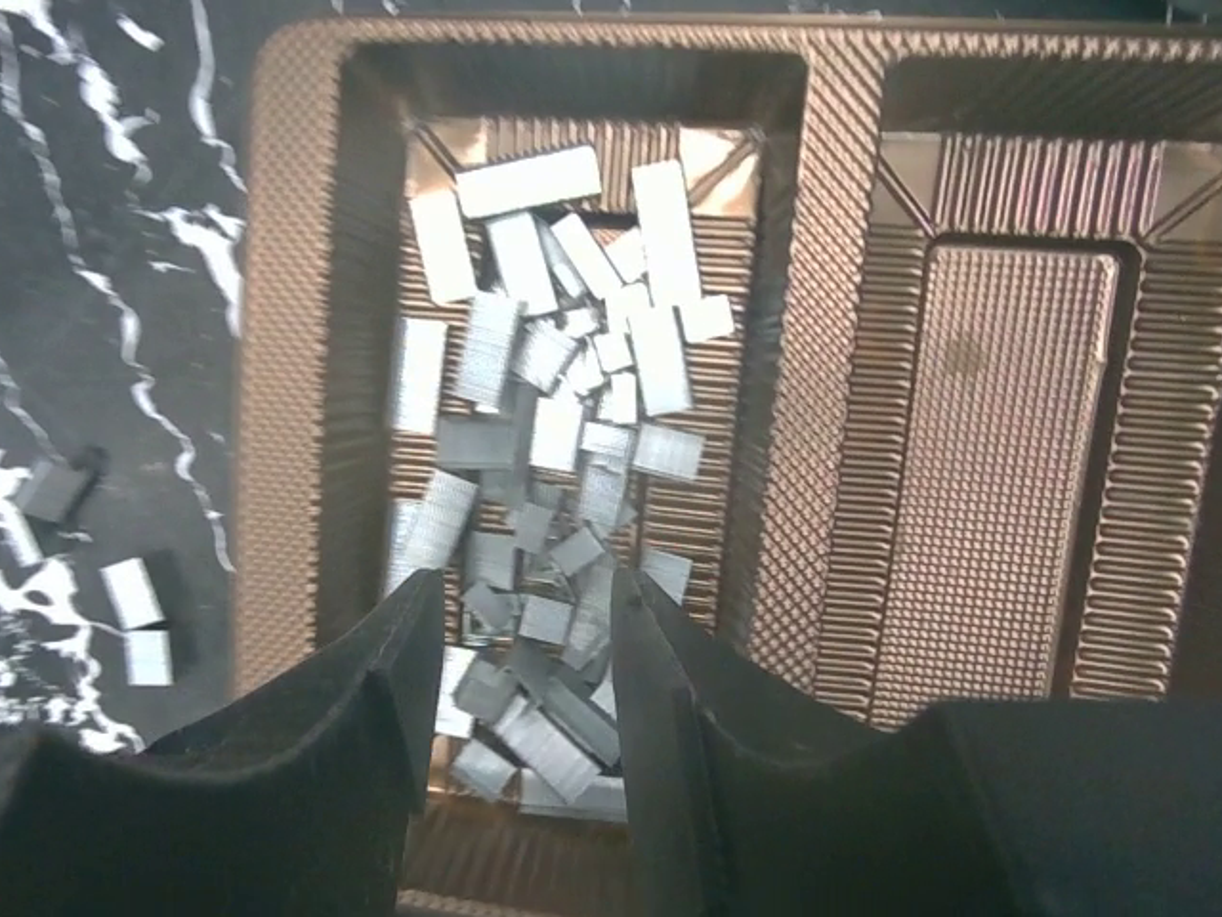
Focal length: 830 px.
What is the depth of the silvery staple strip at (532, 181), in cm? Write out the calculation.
Physical size ~ 3.5 cm
Endpoints: (460, 196), (598, 168)
Size in pixels = sqrt((598 - 460)**2 + (196 - 168)**2) = 141 px
Depth = focal length * physical size / size in pixels = 830 * 3.5 / 141 = 20.6 cm
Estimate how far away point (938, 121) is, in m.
0.186
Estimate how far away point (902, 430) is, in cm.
20.7
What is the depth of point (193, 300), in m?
0.233
